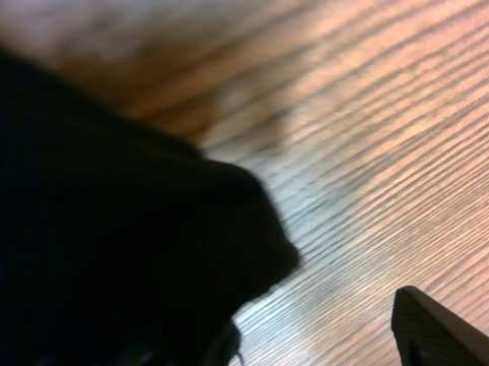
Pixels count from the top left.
Operator: In this image, how far are the gripper's fingertips from the black fabric at 125,237?
Robot: 66 millimeters
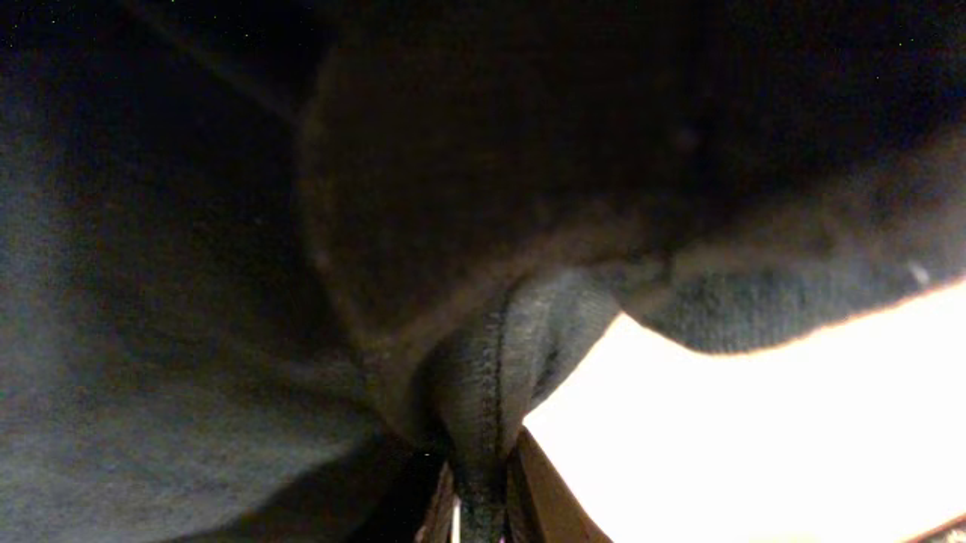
Operator: In this image, how far are the gripper's fingertips from the black garment at 679,163?
Robot: 95 millimeters
